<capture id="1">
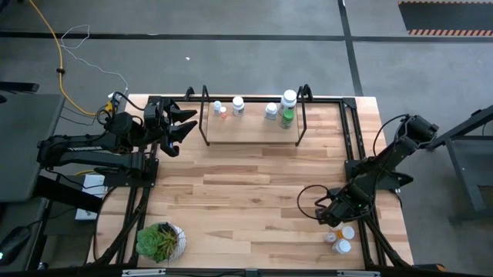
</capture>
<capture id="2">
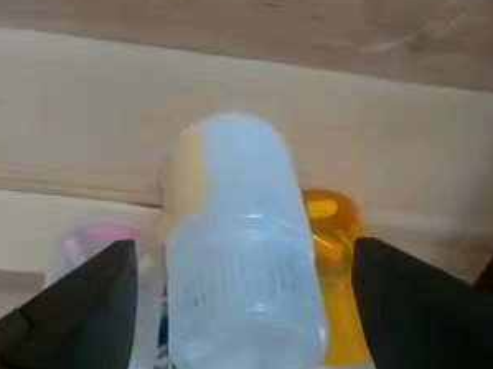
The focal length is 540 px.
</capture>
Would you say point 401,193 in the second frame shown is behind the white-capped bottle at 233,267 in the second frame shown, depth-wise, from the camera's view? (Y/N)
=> Y
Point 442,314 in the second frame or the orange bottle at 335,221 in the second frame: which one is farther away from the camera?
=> the orange bottle at 335,221 in the second frame
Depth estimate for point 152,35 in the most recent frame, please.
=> 12.4 cm
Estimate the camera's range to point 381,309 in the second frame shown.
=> 9.5 cm
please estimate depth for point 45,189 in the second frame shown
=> 15.2 cm
